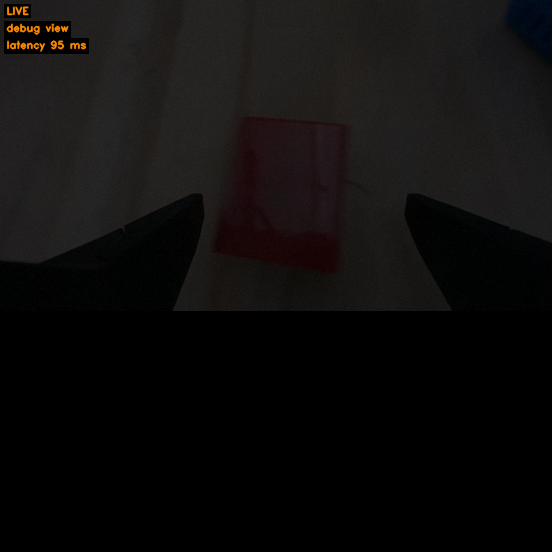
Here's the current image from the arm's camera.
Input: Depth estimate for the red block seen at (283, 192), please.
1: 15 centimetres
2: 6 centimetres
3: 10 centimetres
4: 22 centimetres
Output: 3
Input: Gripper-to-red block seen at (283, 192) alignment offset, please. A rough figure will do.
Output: left: 1 centimetre, up: 1 centimetre
